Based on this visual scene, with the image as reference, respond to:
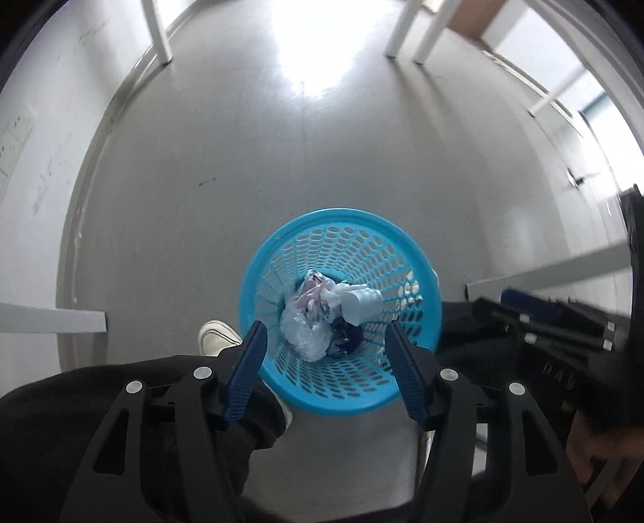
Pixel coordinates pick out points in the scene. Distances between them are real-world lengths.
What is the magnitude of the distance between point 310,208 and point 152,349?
0.51m

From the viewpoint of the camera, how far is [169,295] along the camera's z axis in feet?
1.61

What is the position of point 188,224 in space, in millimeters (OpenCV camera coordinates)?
(-330, -105, 528)

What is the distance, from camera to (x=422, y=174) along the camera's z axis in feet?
2.18

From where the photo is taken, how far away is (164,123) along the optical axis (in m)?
0.56

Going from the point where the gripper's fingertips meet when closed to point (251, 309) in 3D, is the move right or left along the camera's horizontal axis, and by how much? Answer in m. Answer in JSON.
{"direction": "left", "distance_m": 0.089}

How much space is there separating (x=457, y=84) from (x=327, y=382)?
1344 millimetres

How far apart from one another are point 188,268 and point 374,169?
1.779ft

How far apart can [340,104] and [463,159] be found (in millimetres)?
463

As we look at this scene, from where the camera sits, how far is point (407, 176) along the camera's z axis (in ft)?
2.14

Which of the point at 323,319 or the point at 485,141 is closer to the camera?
the point at 323,319

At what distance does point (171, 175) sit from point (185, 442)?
27.18 inches

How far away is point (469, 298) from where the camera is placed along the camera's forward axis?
60.0cm

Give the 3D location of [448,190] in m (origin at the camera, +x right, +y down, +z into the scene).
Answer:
(0.380, -0.239, 0.672)

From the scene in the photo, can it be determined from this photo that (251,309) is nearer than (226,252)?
Yes

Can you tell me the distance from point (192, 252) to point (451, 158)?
32.72 inches

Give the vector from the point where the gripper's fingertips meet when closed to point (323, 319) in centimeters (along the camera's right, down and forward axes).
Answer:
(-0.4, 6.4, 33.8)

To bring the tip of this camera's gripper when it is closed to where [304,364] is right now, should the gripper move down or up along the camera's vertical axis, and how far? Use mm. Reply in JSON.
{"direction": "down", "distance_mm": 137}

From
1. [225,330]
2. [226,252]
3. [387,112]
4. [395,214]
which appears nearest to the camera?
[225,330]

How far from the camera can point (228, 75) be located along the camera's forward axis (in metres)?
0.64

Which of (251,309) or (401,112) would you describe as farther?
(401,112)

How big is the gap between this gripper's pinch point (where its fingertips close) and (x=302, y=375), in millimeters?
253

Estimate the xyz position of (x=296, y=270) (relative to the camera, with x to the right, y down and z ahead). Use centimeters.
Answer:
(-5.8, 0.6, 48.5)

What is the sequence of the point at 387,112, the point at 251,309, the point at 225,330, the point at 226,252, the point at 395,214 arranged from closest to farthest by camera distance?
the point at 251,309 → the point at 225,330 → the point at 226,252 → the point at 395,214 → the point at 387,112

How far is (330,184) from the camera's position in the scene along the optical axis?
608mm

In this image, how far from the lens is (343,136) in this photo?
25.40 inches

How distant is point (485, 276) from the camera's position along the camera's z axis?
63.6cm
